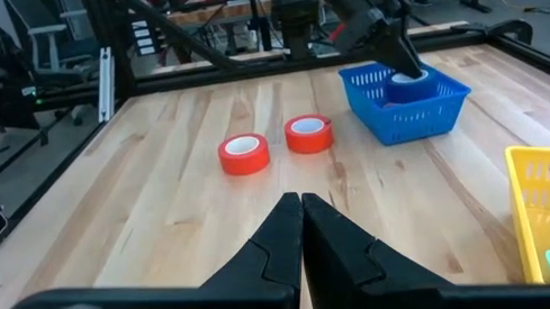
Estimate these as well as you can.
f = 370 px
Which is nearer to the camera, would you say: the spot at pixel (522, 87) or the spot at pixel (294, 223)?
the spot at pixel (294, 223)
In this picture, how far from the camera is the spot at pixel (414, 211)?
35 centimeters
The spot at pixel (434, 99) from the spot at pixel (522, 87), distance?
20 centimeters
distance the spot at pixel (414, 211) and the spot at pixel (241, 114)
34 centimeters
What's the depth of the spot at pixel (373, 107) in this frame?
44 centimeters
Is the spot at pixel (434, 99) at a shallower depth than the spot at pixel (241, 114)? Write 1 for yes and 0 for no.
1
